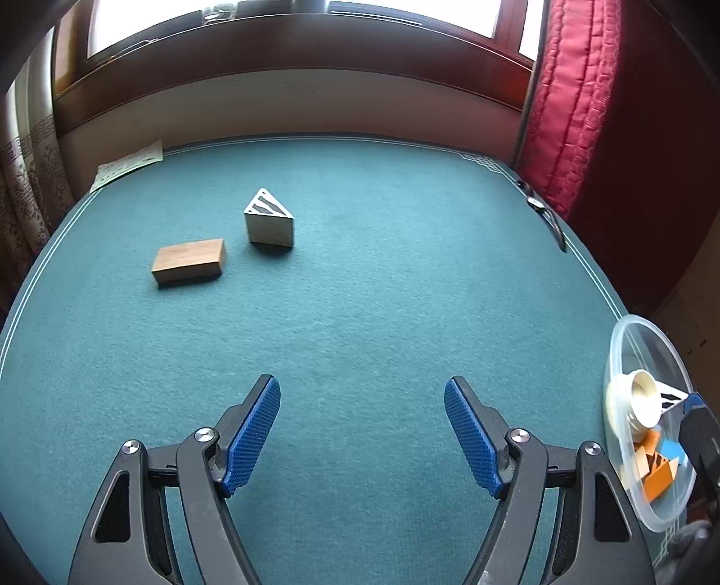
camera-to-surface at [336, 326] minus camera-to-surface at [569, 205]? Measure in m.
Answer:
-0.156 m
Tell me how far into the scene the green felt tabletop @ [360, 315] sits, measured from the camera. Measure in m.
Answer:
0.185 m
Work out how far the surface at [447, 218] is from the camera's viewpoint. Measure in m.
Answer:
0.278 m
